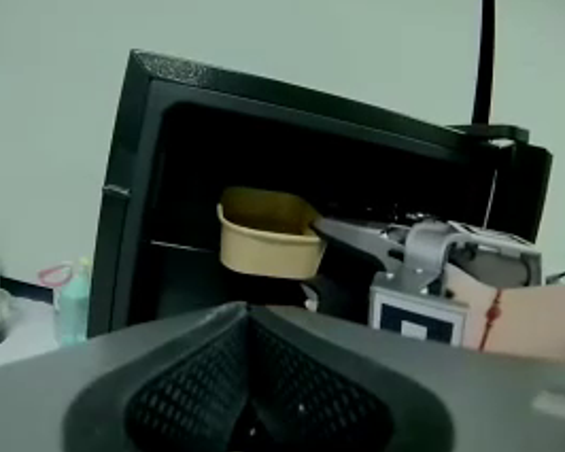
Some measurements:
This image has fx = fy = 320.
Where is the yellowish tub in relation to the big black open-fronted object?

In its opening.

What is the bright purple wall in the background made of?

The wall isn't purple; it's pale grey-green.

Is the spot at <41, 257> further back in the scene than the spot at <260, 83>? Write 1 for yes and 0 for no.

1

Camera-wise, the container at pixel <270, 234> or the spot at <107, 198>, which is closer? Tell me briefly.

The spot at <107, 198>, I think.

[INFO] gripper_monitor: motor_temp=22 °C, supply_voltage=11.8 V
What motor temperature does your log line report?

22 °C

The spot at <81, 313> or the spot at <364, 79>: which one is nearer the camera? Tell me briefly.

Closer: the spot at <81, 313>

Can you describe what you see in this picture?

A hand-held gripper with a person's wrist behind it holds a yellowish tub at the opening of a large black box-like object, with a pale wall behind and a bottle off to the left.

The container at pixel <270, 234> is how far from the spot at <41, 257>? Tell me briefly.

My estimate is 76.1 centimeters.

